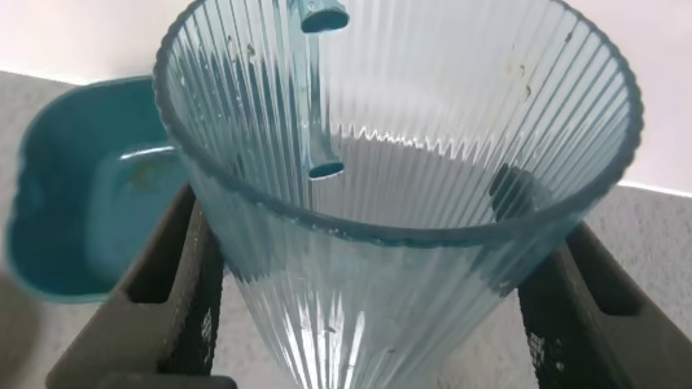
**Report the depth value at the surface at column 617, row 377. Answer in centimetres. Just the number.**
6.9

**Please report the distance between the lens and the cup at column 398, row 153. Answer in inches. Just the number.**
5.8

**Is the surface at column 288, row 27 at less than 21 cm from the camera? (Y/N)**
Y

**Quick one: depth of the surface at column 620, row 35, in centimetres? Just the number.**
32.6

